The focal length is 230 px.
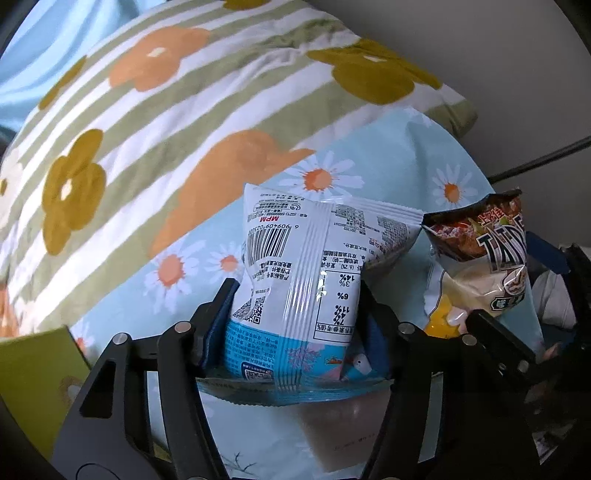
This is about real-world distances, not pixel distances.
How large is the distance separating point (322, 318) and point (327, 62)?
455 mm

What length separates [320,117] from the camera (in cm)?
32.3

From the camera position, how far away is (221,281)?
5.84 inches

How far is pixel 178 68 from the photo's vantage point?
0.383m

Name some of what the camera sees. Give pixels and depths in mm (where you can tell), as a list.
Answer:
- striped duvet (191, 100): 378 mm
- blue bag (295, 281): 84 mm
- daisy cloth (399, 163): 175 mm
- green box (33, 388)

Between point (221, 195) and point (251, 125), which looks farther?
point (251, 125)

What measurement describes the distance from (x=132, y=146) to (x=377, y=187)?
1.457 ft

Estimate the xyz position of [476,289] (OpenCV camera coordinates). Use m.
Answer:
(0.116, 0.041, 0.108)

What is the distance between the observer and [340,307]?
8.1 cm

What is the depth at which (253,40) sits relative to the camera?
412mm

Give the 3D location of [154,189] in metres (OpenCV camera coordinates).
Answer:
(-0.241, -0.062, 0.332)

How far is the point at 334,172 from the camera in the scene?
174mm

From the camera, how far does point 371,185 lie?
0.170 metres

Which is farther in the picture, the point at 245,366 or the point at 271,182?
the point at 271,182

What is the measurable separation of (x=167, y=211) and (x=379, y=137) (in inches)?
11.95

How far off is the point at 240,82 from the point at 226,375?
476mm

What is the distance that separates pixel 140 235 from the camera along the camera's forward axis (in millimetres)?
303
